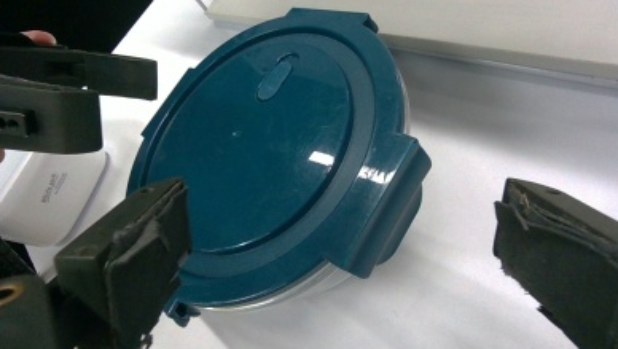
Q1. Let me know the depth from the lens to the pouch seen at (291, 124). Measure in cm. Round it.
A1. I can't see the pouch here.

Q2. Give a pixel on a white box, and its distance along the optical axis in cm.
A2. (50, 198), 29 cm

